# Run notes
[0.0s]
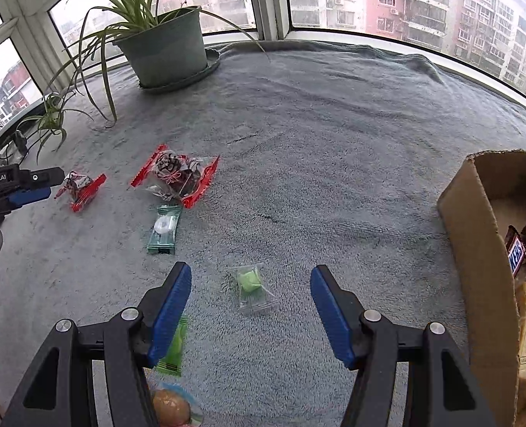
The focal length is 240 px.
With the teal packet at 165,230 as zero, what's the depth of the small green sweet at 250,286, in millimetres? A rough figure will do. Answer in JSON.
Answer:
{"estimate_mm": -36}
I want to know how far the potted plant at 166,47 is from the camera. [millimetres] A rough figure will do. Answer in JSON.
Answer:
{"estimate_mm": 261}
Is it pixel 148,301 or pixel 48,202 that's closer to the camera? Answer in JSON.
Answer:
{"estimate": "pixel 148,301"}
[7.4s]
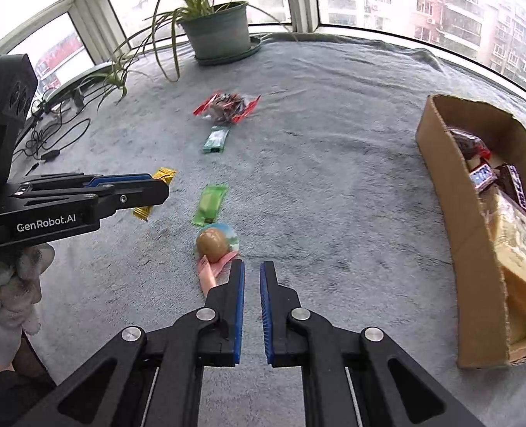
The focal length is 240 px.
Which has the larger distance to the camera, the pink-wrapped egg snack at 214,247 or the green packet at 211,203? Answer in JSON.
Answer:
{"estimate": "green packet"}
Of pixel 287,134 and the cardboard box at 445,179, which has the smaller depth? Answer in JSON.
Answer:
{"estimate": "cardboard box at 445,179"}
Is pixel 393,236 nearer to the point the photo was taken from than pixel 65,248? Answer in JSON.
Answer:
{"estimate": true}
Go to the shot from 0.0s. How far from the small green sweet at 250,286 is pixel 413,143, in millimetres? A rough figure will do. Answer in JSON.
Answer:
{"estimate_mm": 222}
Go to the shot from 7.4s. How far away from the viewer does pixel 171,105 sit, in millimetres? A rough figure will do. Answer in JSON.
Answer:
{"estimate_mm": 352}
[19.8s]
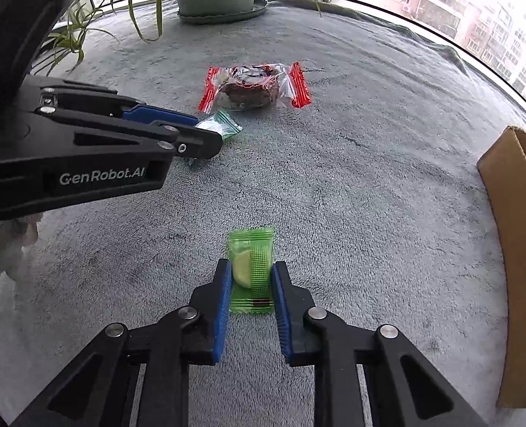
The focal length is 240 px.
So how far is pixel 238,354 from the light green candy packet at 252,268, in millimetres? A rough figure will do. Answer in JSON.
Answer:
{"estimate_mm": 48}
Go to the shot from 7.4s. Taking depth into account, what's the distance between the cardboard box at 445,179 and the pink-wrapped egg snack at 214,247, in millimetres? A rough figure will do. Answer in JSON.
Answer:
{"estimate_mm": 215}
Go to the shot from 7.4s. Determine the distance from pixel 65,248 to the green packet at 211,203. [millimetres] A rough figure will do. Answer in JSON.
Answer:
{"estimate_mm": 211}
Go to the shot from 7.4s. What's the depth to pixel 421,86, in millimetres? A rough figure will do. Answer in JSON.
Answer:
{"estimate_mm": 293}
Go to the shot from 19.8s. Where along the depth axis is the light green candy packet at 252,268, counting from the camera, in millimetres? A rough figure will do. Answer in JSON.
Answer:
{"estimate_mm": 118}
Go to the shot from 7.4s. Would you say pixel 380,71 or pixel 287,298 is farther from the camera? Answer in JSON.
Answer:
{"estimate": "pixel 380,71"}
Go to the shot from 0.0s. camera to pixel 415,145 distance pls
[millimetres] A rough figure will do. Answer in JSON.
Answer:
{"estimate_mm": 214}
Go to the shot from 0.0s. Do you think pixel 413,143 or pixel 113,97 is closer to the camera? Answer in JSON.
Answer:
{"estimate": "pixel 413,143"}
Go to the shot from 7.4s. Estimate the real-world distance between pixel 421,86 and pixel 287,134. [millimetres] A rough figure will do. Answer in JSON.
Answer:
{"estimate_mm": 268}
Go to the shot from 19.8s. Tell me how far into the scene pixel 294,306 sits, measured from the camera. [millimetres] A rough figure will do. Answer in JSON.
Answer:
{"estimate_mm": 85}
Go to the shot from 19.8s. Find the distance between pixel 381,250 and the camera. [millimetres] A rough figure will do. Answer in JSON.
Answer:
{"estimate_mm": 135}
